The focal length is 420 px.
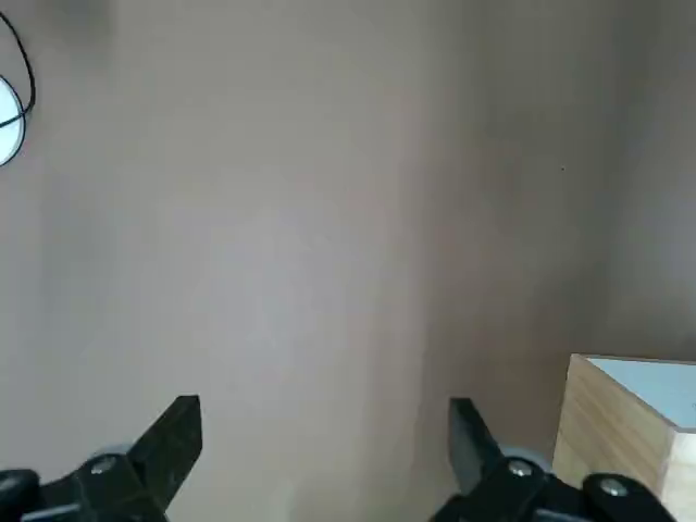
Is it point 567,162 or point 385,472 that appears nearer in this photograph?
point 567,162

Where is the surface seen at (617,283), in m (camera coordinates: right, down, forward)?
(0.384, 0.023, 0.601)

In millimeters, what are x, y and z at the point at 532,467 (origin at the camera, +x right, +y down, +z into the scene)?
(41, 45, 95)

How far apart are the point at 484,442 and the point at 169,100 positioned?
0.611 metres

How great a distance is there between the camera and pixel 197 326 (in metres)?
0.628

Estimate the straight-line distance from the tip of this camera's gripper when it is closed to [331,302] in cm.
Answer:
46.0

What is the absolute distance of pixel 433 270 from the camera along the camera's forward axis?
0.605m

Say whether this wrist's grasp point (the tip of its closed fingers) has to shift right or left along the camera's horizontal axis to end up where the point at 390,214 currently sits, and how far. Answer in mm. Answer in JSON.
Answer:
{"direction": "right", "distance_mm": 66}

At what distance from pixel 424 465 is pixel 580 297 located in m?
0.346

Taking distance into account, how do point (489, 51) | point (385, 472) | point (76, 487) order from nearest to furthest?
point (76, 487) → point (489, 51) → point (385, 472)

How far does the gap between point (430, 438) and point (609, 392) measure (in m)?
0.260

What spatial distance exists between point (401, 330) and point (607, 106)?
1.360ft

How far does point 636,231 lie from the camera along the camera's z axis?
588mm

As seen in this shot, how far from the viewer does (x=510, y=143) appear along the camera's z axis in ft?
1.881

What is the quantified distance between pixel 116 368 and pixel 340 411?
349mm

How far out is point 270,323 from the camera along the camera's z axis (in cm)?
62.3

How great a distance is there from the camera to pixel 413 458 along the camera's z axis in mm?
653

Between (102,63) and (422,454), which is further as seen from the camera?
(422,454)

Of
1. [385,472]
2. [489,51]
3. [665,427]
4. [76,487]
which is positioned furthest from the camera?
[385,472]

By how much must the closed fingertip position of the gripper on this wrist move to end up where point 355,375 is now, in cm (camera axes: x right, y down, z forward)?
(1.6, 11.2, 47.7)

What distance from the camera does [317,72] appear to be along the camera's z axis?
565 millimetres

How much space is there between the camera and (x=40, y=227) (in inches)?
24.00

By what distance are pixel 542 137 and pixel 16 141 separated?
2.402ft

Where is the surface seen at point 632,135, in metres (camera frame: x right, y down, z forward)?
(0.384, -0.179, 0.568)

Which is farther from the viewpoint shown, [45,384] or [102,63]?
[45,384]

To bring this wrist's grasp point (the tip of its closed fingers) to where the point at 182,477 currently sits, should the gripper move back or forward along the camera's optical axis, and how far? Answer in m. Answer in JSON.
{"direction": "back", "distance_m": 0.032}

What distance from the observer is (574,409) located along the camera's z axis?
0.596 m
